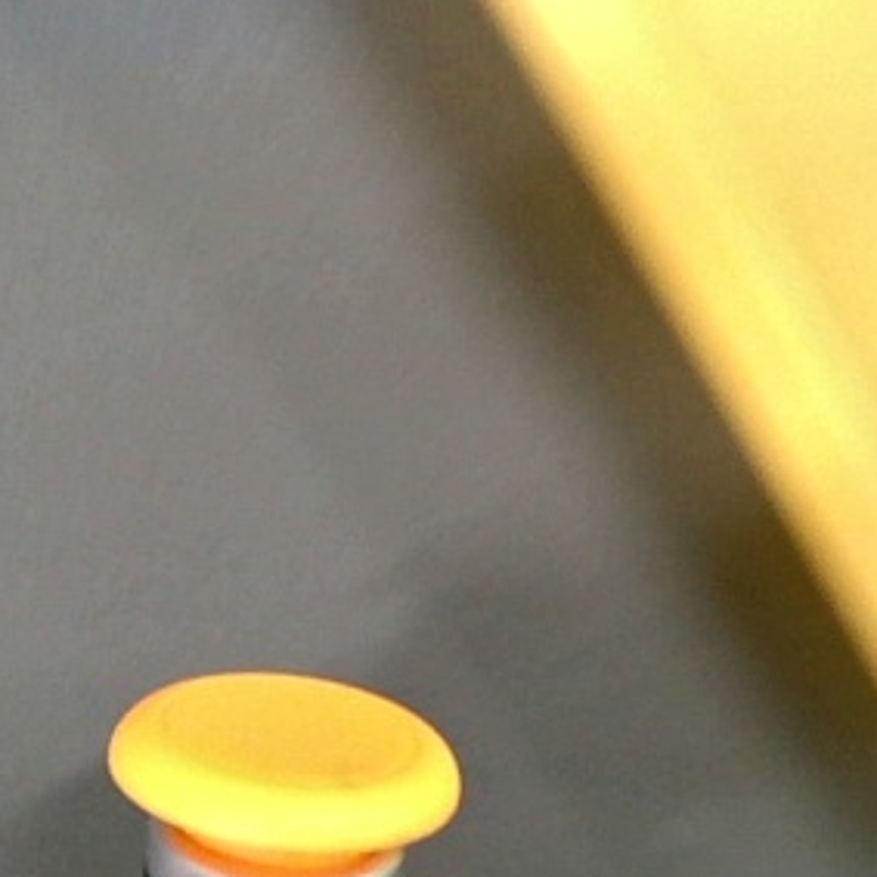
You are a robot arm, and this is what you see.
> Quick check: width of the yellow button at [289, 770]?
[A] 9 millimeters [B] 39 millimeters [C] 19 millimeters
[B]
